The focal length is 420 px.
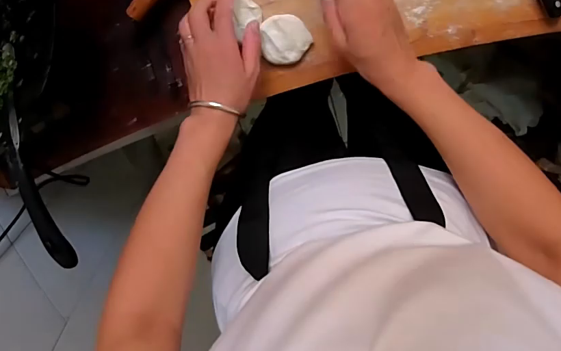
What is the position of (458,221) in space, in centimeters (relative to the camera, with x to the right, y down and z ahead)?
(15.7, 3.9, 34.8)

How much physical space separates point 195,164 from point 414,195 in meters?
0.206

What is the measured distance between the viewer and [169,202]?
372mm

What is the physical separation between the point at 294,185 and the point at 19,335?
0.701 m

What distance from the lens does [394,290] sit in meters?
0.224

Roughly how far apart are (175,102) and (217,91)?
6.10 inches

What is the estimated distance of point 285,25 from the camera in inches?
18.14

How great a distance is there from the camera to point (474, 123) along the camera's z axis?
1.158 feet

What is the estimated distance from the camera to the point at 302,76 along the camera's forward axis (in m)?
0.495

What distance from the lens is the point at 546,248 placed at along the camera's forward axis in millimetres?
292

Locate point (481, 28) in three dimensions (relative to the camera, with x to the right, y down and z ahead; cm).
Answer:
(23.7, -18.5, 44.9)

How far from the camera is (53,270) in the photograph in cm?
75.3

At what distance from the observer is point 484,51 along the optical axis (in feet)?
3.745

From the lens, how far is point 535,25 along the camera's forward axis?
1.422 feet

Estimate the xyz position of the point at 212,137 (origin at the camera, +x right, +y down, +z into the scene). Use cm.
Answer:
(-6.8, -3.9, 41.6)
